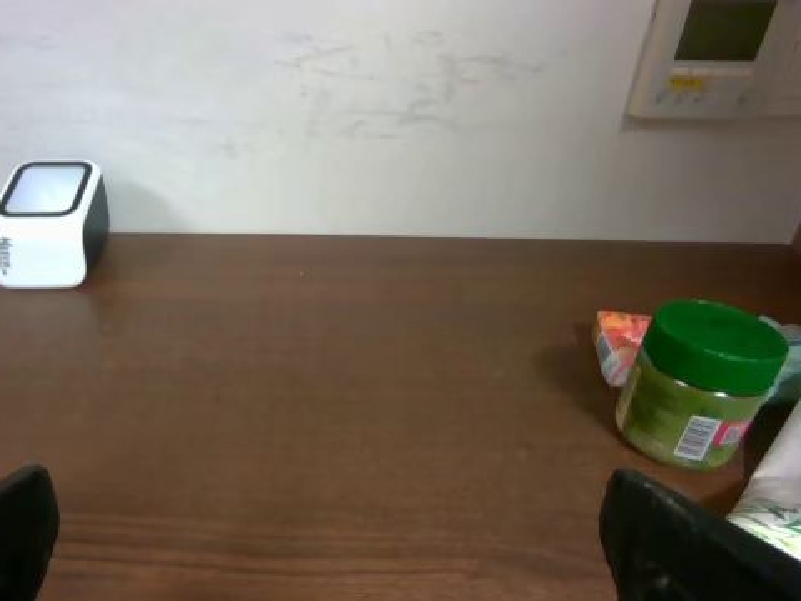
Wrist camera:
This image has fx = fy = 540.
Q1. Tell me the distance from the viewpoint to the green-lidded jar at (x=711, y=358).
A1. about 11.2 in

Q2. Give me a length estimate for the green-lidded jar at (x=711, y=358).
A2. about 4.0 in

